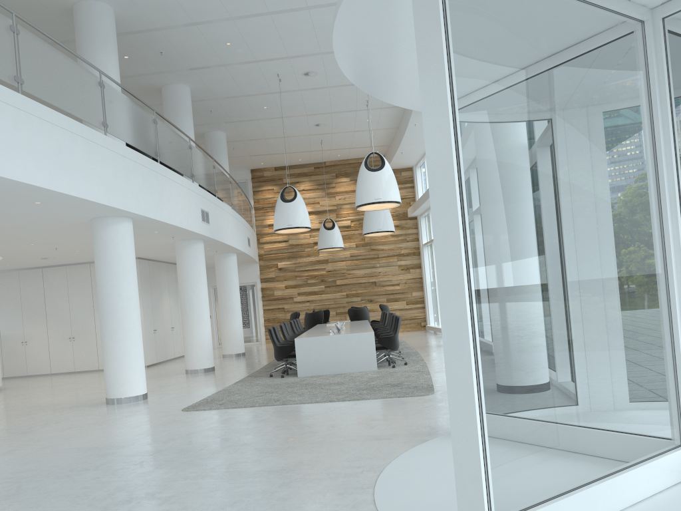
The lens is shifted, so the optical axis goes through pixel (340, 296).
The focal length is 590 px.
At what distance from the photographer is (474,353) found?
267 cm

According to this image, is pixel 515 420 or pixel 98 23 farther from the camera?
pixel 98 23

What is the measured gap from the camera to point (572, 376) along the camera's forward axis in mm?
2355

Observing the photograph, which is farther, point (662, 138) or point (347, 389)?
point (347, 389)

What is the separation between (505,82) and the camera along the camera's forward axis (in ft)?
8.13

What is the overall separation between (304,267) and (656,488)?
20494 mm

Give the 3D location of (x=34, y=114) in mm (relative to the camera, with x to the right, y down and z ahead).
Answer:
(-3786, -2249, 7307)

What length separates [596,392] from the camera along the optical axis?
7.54ft

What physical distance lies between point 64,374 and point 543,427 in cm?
1654

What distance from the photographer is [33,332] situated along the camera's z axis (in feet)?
55.0

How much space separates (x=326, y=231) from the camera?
1918cm

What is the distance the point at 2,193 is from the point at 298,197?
6952 millimetres

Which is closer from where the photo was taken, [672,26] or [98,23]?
[672,26]

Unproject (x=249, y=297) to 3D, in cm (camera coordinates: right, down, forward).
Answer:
(-352, 5, 2271)

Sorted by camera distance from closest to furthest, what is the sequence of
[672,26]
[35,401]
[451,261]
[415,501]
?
1. [672,26]
2. [451,261]
3. [415,501]
4. [35,401]

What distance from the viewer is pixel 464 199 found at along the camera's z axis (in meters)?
2.66

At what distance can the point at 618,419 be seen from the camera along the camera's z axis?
2256 millimetres

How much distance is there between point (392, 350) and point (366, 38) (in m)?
7.94

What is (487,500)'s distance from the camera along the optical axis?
2.67m

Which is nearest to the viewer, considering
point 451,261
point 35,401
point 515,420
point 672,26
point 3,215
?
point 672,26

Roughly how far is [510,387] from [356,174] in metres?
20.4

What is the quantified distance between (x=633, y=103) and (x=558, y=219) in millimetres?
493

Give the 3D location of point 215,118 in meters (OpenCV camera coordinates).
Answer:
(-3.47, -4.91, 16.32)
